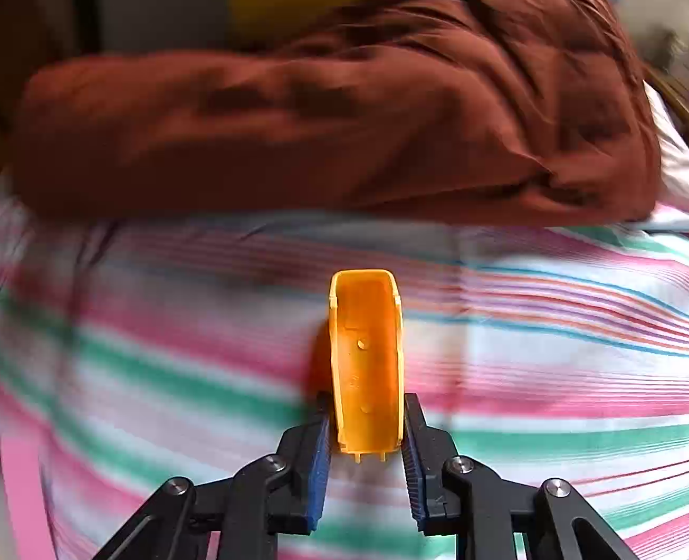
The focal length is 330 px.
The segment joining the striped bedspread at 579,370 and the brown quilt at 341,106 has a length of 6.2 inches.
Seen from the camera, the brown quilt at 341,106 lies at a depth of 4.5 inches.
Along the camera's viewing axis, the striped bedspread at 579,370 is 4.7 inches out.
